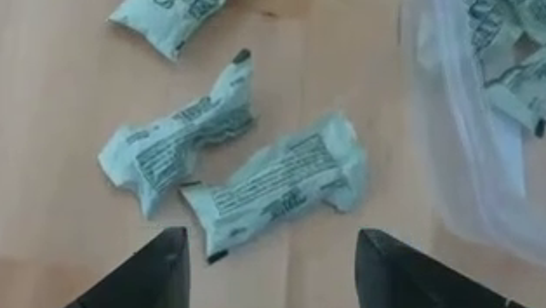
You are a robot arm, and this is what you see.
Input: depth from camera for the spot at pixel (54, 199)
Use inches. Just the number.
Output: 6.3
Input: Estimate how far the tub at (441, 176) lies from the spot at pixel (77, 192) in the physical scene. Use inches. Just the number.
Output: 4.6
Input: how far away is the tub at (441, 176) from the camera in this shot
Use inches. Just the number.
Output: 7.5
Input: Which one is farther, camera-wise: the spot at pixel (496, 211) or the spot at pixel (77, 192)?
Output: spot at pixel (496, 211)
Input: In three-dimensional space, how far apart are the spot at pixel (360, 192) and the spot at pixel (538, 194), in inches? Just the number.
Output: 2.5
Input: Tell me how far it is between the spot at pixel (54, 199) and the spot at pixel (260, 67). Use inches. Just the number.
Output: 3.0
Input: What depth would a depth sensor at the camera report for the spot at pixel (260, 67), in inches? Just the number.
Output: 7.4
